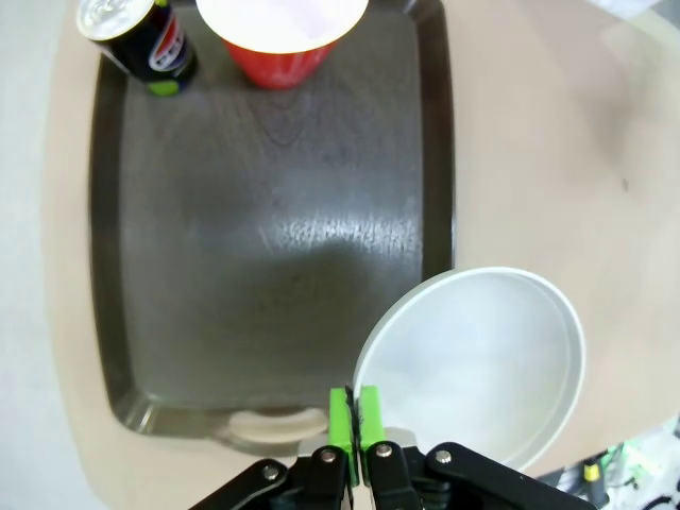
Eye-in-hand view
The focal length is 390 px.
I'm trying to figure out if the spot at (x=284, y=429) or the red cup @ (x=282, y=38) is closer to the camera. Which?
The red cup @ (x=282, y=38).
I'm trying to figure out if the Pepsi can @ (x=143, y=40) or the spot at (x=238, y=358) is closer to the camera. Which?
The Pepsi can @ (x=143, y=40).
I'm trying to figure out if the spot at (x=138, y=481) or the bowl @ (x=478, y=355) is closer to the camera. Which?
The bowl @ (x=478, y=355).
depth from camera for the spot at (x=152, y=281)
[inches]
11.3 in.
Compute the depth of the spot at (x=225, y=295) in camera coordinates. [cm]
29.6 cm.
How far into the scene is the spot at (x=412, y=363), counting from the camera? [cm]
15.9 cm.
